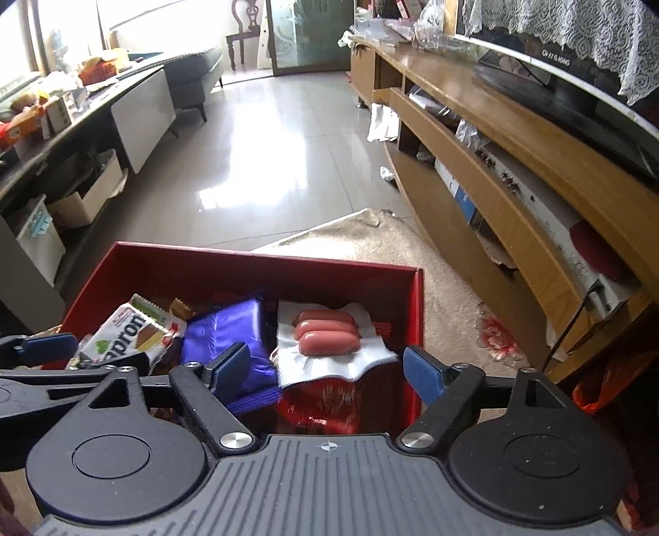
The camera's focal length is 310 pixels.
**What is the true 3D distance from the spot at pixel 564,149 to the spot at pixel 507,321?
(1) 10.2 cm
(2) 6.3 cm
(3) 16.7 cm
(4) 27.1 cm**
4

**Camera-to-spot at pixel 473,34 range?
(1) 50.3 cm
(2) 29.0 cm**
1

**How far away from the viewer does the spot at pixel 108,282 sit?
(1) 39.5 cm
(2) 13.6 cm
(3) 23.2 cm**
3

**Find the depth of the spot at pixel 194,57.
(1) 36.3 cm
(2) 62.2 cm
(3) 106.6 cm**
3

**What's the distance from my viewpoint to the spot at pixel 507,321?
(1) 9.7 cm
(2) 20.2 cm
(3) 4.7 cm
(4) 41.9 cm**
4

**Okay, the spot at pixel 261,59 versus the spot at pixel 109,436: which one's closer to the camera?
(1) the spot at pixel 261,59
(2) the spot at pixel 109,436**
2

